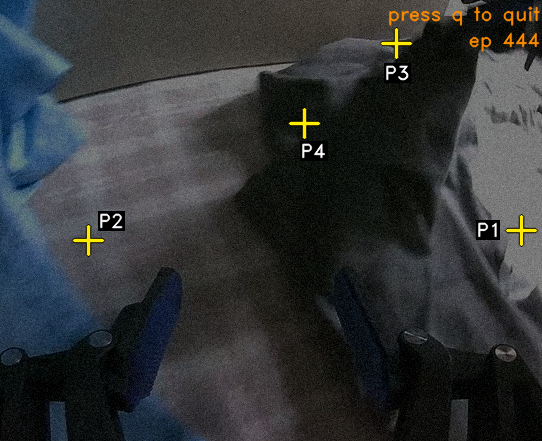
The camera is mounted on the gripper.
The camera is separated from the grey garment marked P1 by 7.9 inches.
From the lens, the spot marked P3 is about 8.8 inches away.
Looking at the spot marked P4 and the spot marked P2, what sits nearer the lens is the spot marked P2.
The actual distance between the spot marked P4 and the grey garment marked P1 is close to 7.6 inches.
